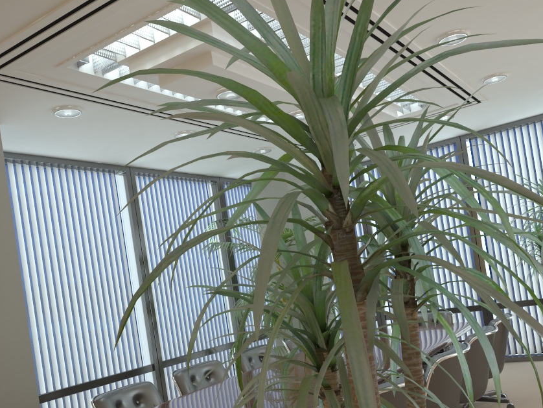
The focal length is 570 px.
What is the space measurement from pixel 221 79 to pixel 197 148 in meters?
5.51

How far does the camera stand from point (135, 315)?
6.42 meters

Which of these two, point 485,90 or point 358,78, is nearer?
point 358,78

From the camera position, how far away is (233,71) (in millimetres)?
3840

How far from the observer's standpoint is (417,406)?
1011mm

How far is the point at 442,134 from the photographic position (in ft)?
24.5

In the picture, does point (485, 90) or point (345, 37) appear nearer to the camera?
point (345, 37)

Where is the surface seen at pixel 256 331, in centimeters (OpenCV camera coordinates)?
(-2, 15, 67)

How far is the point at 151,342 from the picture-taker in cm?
634

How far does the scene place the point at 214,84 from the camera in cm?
399

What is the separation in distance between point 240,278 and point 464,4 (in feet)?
17.2

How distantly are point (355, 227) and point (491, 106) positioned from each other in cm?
288

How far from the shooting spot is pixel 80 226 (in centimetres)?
609

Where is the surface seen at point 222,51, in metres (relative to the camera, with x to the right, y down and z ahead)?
(-0.30, -0.94, 3.71)

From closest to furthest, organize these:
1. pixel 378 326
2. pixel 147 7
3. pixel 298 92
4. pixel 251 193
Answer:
pixel 298 92
pixel 251 193
pixel 147 7
pixel 378 326

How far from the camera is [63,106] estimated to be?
451 cm

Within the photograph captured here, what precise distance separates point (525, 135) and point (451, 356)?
15.5 ft

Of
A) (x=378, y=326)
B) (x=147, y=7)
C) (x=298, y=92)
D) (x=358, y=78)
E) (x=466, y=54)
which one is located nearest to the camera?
(x=298, y=92)

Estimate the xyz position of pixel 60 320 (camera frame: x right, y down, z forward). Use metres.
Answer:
(-2.10, 1.16, 5.63)

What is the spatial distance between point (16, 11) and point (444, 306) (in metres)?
6.49

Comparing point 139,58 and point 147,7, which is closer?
point 147,7

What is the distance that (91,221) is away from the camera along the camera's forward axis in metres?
6.23

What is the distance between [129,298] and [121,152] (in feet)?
5.28
